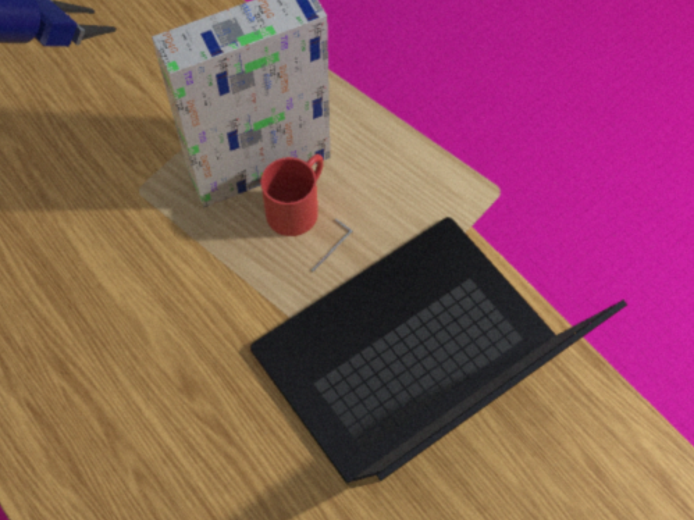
Prompt: If I'm looking through this camera, how far away is the box at column 248, row 89?
(a) 2.43 m
(b) 1.21 m
(c) 0.61 m
(d) 4.87 m
Response: b

Prompt: Give the depth of the laptop at column 408, row 352 relative to the camera.
(a) 2.29 m
(b) 1.29 m
Response: b

Prompt: From where the camera stands, is the surface at column 313, row 77 or the surface at column 537, row 223 closer?
(a) the surface at column 313, row 77
(b) the surface at column 537, row 223
Response: a

Prompt: In this picture, how far from the camera is the mug at column 289, row 188?
(a) 2.54 m
(b) 1.40 m
Response: b

Prompt: Which is closest to the camera between the surface at column 276, row 356 and the surface at column 534, row 264?
(a) the surface at column 534, row 264
(b) the surface at column 276, row 356
Response: b

Prompt: So how far away from us is the surface at column 369, row 294 in this picture?
(a) 0.94 m
(b) 0.48 m
(c) 0.67 m
(d) 1.33 m
Response: d

Prompt: Estimate how far from the lens the surface at column 410, row 245 is.
(a) 1.36 m
(b) 2.70 m
(c) 0.69 m
(d) 0.35 m
Response: a

Prompt: How far is it from the laptop at column 408, row 352 over to the mug at column 289, row 188?
(a) 0.22 m
(b) 0.15 m
(c) 0.43 m
(d) 0.30 m
Response: d

